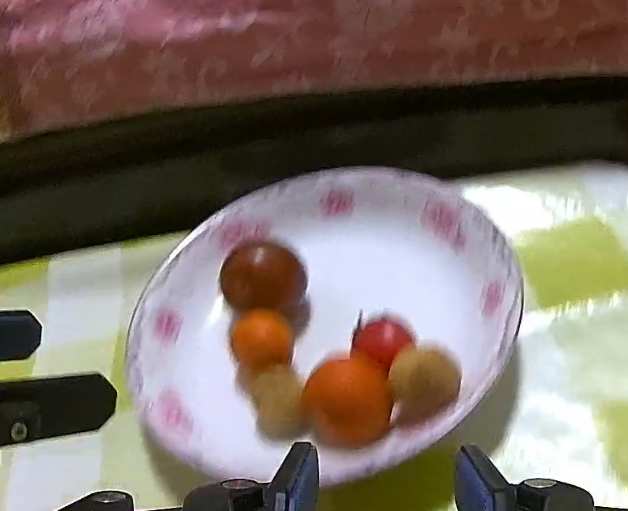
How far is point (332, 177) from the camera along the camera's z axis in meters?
0.324

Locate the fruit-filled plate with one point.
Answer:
[496, 260]

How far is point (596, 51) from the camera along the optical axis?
291 millimetres

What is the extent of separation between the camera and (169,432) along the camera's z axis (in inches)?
8.95

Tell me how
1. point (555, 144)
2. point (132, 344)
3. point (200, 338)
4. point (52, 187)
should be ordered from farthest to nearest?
point (52, 187)
point (555, 144)
point (200, 338)
point (132, 344)

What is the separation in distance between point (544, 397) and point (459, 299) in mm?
60

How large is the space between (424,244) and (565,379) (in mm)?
98

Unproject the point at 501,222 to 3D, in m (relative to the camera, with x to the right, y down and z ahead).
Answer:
(0.099, -0.019, 0.308)

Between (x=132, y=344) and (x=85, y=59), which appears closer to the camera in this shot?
(x=132, y=344)

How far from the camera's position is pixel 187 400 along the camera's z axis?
258mm

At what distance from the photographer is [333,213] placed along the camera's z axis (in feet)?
1.058

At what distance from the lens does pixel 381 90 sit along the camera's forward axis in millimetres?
323

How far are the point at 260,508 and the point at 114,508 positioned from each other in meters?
0.026

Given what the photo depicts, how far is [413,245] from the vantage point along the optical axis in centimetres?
29.8

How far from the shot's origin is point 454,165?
33.6 centimetres

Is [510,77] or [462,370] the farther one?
[510,77]

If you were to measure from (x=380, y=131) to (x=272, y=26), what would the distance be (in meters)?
0.084

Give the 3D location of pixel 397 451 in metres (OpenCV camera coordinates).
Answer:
(0.028, 0.067, 0.197)
